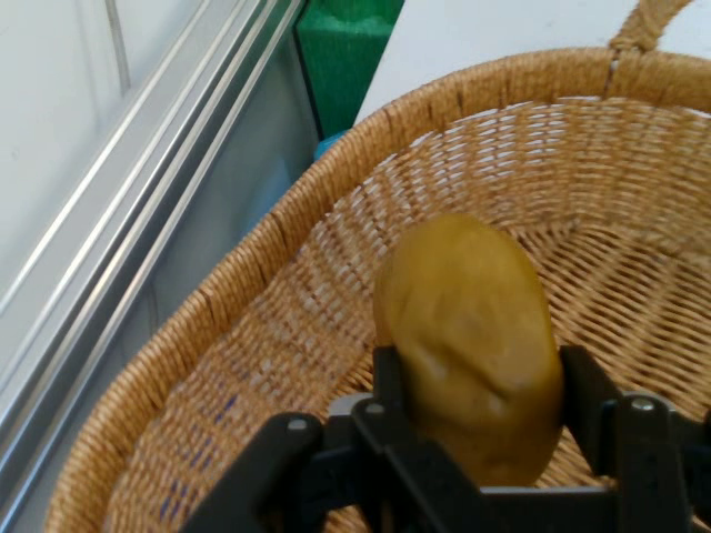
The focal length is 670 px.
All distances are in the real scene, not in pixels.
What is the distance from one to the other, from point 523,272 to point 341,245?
0.447 feet

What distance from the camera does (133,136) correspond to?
19.28 inches

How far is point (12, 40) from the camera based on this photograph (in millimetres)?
427

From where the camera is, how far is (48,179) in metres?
0.472

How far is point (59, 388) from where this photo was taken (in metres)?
0.401

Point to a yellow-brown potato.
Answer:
(470, 338)

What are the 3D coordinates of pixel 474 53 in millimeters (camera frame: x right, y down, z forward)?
(78, -139, 443)

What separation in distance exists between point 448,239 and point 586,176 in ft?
0.575

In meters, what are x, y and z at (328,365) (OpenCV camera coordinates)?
(-0.013, 0.046, 0.304)

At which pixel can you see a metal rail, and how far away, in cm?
(123,254), 44.1 cm

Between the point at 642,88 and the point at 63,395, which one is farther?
the point at 63,395

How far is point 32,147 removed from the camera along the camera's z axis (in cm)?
45.6

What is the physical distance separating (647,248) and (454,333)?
0.615ft

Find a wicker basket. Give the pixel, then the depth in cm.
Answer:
(256, 310), 27.8 cm

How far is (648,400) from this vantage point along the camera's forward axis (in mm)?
140

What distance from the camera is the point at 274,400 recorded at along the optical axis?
292 millimetres

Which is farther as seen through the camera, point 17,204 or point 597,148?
point 17,204

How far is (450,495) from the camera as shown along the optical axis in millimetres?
100

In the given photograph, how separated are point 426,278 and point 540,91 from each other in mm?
167

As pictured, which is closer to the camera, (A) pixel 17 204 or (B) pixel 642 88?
(B) pixel 642 88
